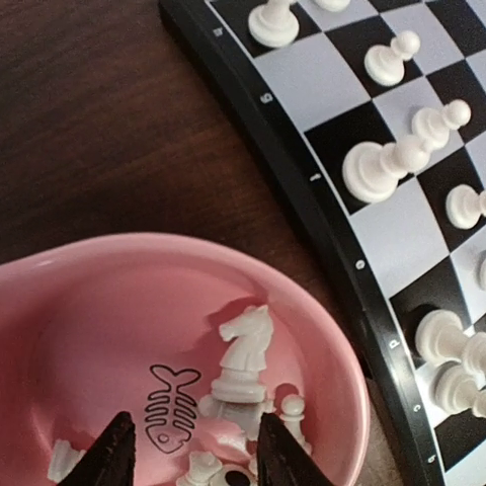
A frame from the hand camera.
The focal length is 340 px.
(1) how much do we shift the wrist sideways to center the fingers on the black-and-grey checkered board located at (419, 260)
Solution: Something like 3 inches to the right.
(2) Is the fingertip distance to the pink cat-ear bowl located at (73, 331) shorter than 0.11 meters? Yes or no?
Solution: yes
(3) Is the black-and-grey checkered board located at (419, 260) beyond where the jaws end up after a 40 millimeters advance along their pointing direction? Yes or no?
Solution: no
